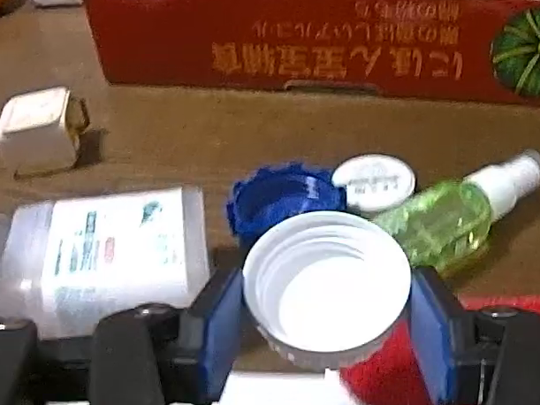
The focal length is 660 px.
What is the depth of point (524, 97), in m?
0.38
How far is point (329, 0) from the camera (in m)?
0.37
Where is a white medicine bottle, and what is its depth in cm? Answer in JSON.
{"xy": [95, 251], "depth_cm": 23.7}
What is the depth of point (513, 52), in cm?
36.2
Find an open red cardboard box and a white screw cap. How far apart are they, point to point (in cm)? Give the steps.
Open red cardboard box: pixel (353, 53), depth ≈ 38.5 cm
White screw cap: pixel (326, 285), depth ≈ 14.5 cm
Gap in the image plane ≈ 8.0 cm
Depth gap = 38.5 - 14.5 = 24.0 cm
Straight-line distance = sqrt(gap in the image plane^2 + depth gap^2) = sqrt(8.0^2 + 24.0^2) = 25.3 cm
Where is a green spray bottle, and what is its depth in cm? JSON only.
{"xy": [454, 208], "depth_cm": 27.0}
